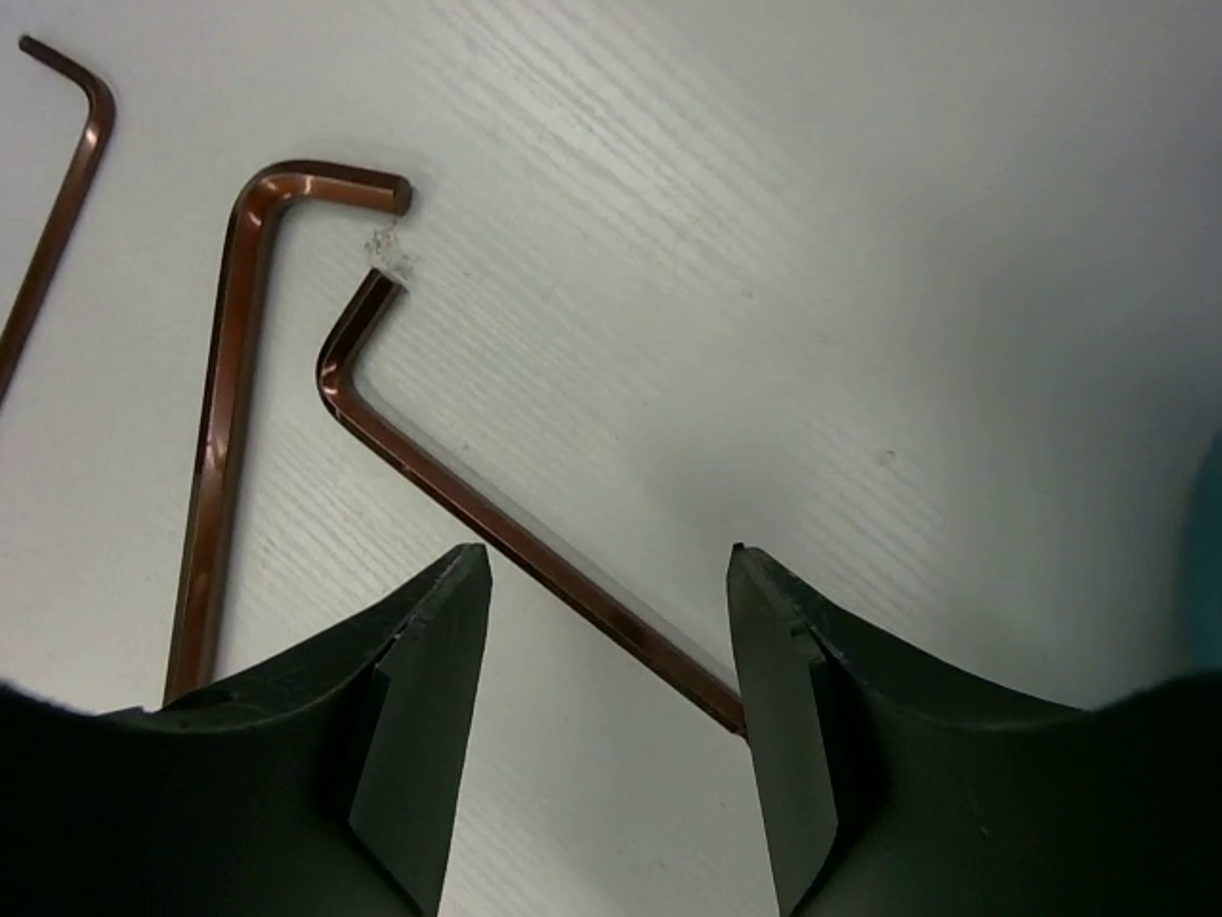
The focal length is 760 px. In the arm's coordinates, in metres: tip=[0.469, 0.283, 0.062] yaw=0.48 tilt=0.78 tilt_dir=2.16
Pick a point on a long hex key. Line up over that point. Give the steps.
Long hex key: pixel (287, 182)
Going straight down, the gripper lands at: (629, 519)
Error right in the image ≈ -0.090 m
Error up in the image ≈ 0.090 m
Image right, in the arm's axes = (cos(yaw), sin(yaw)) = (cos(0.48), sin(0.48)) = (0.887, 0.462)
Image up, in the arm's axes = (-sin(yaw), cos(yaw)) = (-0.462, 0.887)
Move = error right × image right + error up × image up = -0.090 × (0.887, 0.462) + 0.090 × (-0.462, 0.887) = (-0.121, 0.038) m
New position = tip + move = (0.469, 0.283) + (-0.121, 0.038) = (0.348, 0.321) m
Length of the move = √((-0.121)² + 0.038²) = 0.127 m
Already lined up (within 0.02 m)? 0.127 ≥ 0.02, so no
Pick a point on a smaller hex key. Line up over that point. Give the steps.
Smaller hex key: pixel (100, 123)
Going straight down, the gripper lands at: (629, 519)
Error right in the image ≈ -0.145 m
Error up in the image ≈ 0.108 m
Image right, in the arm's axes = (cos(yaw), sin(yaw)) = (cos(0.48), sin(0.48)) = (0.887, 0.462)
Image up, in the arm's axes = (-sin(yaw), cos(yaw)) = (-0.462, 0.887)
Move = error right × image right + error up × image up = -0.145 × (0.887, 0.462) + 0.108 × (-0.462, 0.887) = (-0.179, 0.029) m
New position = tip + move = (0.469, 0.283) + (-0.179, 0.029) = (0.290, 0.312) m
Length of the move = √((-0.179)² + 0.029²) = 0.181 m
Already lined up (within 0.02 m)? 0.181 ≥ 0.02, so no
